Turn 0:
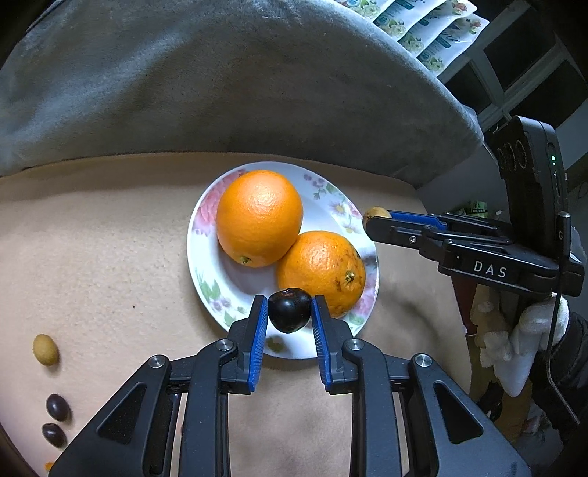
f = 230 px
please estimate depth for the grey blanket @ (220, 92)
Approximately 135 millimetres

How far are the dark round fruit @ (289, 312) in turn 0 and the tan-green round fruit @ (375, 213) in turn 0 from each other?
Approximately 106 millimetres

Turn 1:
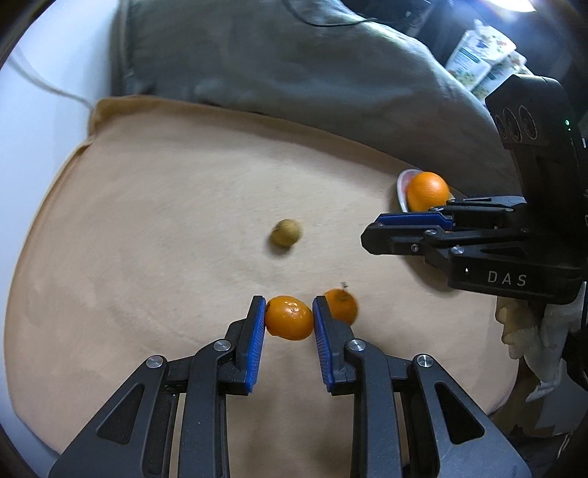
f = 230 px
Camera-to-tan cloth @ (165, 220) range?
Approximately 188 millimetres

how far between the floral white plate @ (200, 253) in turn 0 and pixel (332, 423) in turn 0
Approximately 189 millimetres

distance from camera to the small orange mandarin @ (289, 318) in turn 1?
Approximately 107 millimetres

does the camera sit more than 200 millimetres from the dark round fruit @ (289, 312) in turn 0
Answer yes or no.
No

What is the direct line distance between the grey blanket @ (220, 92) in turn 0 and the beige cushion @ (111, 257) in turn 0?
Approximately 155 millimetres

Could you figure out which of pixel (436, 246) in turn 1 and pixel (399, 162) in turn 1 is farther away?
Pixel (399, 162) in turn 1

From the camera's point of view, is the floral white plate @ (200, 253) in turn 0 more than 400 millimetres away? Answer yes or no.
No

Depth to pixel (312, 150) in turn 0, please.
Approximately 242 millimetres

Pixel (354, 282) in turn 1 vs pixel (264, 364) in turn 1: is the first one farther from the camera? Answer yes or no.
Yes

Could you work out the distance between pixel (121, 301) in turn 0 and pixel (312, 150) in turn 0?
Approximately 240 millimetres

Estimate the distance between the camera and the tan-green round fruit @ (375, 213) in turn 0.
Approximately 167 millimetres

